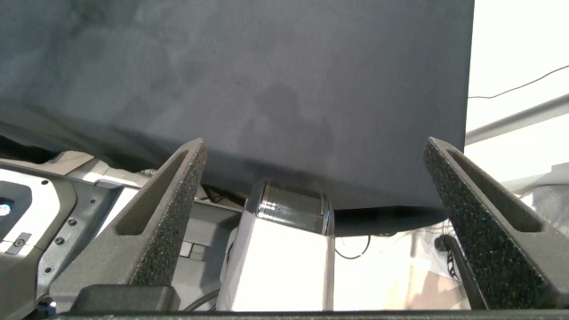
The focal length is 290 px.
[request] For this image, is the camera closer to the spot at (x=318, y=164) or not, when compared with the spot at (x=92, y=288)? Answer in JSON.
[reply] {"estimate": false}
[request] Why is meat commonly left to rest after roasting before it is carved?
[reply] Resting allows the meat to retain more of its juices when it is carved.
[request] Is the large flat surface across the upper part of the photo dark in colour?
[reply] Yes, the large flat surface is dark in colour.
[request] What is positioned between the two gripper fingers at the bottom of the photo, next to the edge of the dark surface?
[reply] A white column with a shiny dark cap
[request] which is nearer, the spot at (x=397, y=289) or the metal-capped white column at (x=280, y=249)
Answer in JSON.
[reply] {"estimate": "metal-capped white column at (x=280, y=249)"}
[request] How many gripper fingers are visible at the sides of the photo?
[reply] Two gripper fingers are visible.
